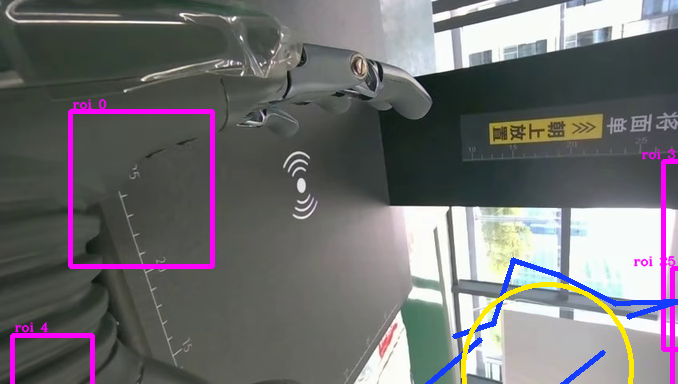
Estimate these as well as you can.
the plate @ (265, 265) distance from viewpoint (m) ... 0.24
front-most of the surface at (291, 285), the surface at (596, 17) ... surface at (291, 285)
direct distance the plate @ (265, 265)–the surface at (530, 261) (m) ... 3.54
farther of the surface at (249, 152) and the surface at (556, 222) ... surface at (556, 222)
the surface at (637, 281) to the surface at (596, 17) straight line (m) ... 2.21
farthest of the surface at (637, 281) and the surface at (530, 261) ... surface at (530, 261)
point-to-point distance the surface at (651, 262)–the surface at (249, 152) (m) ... 3.56
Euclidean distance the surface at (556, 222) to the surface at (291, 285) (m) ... 3.41
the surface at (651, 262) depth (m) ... 2.68
